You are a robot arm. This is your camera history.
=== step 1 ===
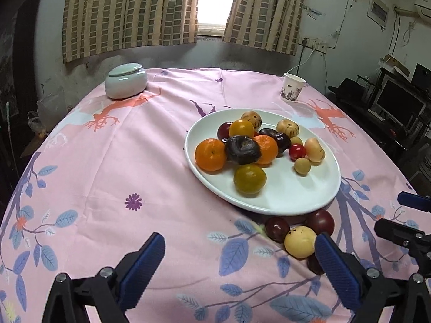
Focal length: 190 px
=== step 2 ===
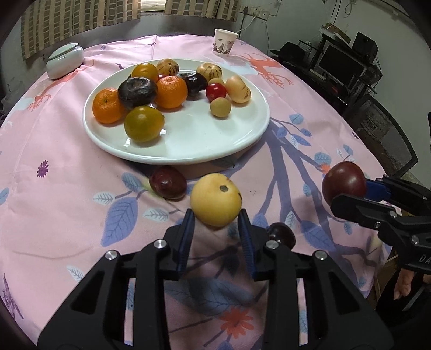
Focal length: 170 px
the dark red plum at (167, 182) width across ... 1.3 inches
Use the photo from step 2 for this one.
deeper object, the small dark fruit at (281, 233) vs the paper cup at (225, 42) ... the paper cup
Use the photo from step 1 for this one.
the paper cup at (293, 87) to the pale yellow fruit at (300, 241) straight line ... 18.6 inches
